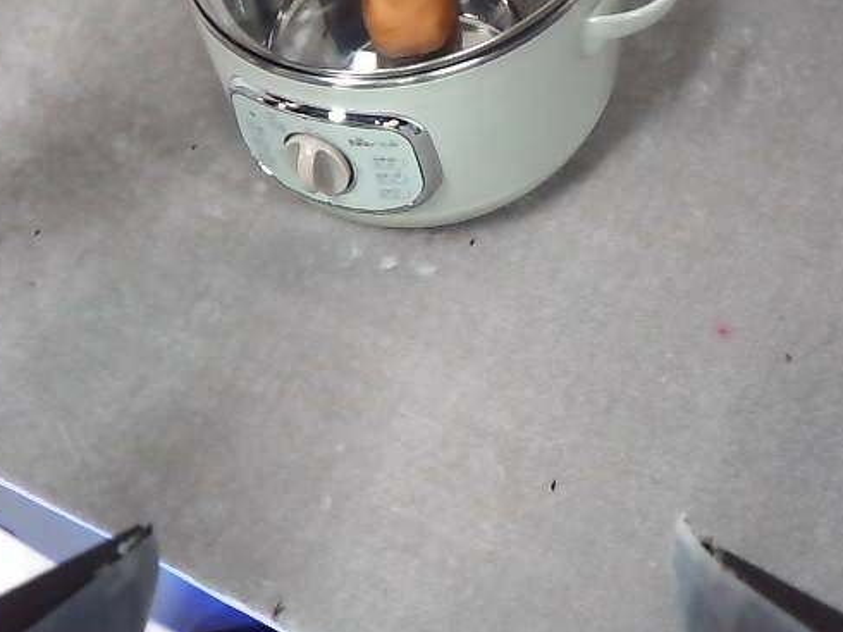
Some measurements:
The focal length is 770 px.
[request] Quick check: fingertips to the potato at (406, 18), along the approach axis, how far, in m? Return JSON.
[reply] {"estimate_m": 0.373}
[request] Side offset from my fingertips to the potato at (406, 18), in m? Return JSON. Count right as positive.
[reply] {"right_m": -0.011}
